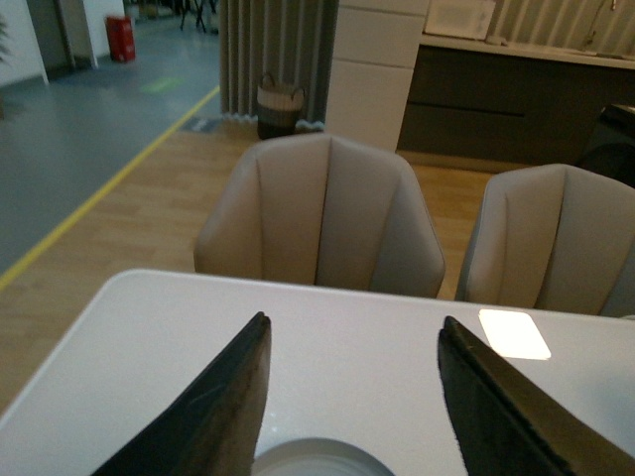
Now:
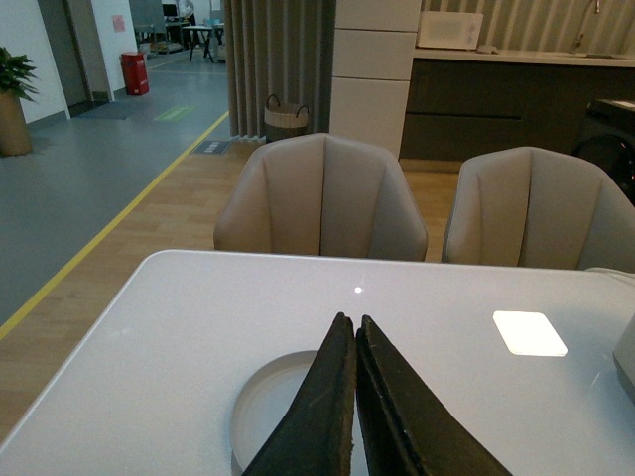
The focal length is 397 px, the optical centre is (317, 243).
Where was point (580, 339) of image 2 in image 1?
out of view
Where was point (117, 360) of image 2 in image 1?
[57, 435]
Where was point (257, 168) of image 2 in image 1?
[249, 171]
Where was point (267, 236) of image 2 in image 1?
[257, 251]
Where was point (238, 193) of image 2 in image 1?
[225, 201]
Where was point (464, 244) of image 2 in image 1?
[487, 278]
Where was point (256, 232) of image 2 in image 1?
[245, 247]
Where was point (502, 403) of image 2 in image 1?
out of view
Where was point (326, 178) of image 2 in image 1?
[330, 187]
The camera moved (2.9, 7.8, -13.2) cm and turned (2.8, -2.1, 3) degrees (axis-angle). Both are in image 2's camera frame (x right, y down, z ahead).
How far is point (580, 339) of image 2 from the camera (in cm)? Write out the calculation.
Same point in image 1: out of view, so can't triangulate
Estimated depth ~ 61.2 cm
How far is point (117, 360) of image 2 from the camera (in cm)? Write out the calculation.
Same point in image 1: (57, 435)
Lens distortion: small
Without the rotation = (57, 435) rotated by (-2.8, 2.1, -3) degrees = (82, 468)
Shift in y = 468 - 360 = 108 px
Pixels from centre = 468 - 243 = 225 px
Depth = (focal length * move down - pixels from centre * move ahead) / shift = (397 * 7.8 - 225 * (-13.2)) / 108 = (3096.6 - (-2970)) / 108 = 6066.6 / 108 = 56.2 cm
